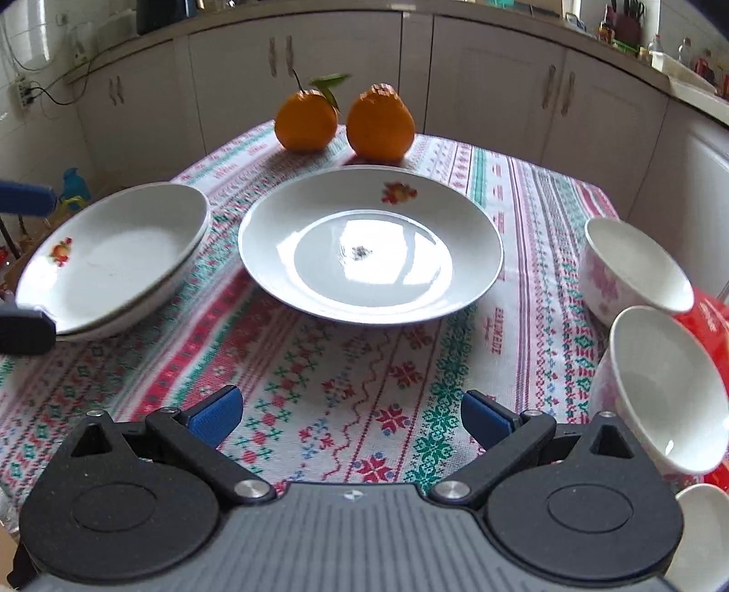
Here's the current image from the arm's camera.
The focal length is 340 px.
Question: Estimate how far pixel x=625, y=251 lies from pixel x=288, y=211 in the physical scene. In mm, please.
Answer: 290 millimeters

Question: pixel x=94, y=135 vs pixel x=625, y=251, which is further away
Answer: pixel x=94, y=135

Question: How far away does pixel x=363, y=98 sit from the point where this was shot? In mm, please.
Answer: 324 millimeters

Question: How much distance separates the camera from pixel x=512, y=337? In mm, please.
Answer: 202 millimeters

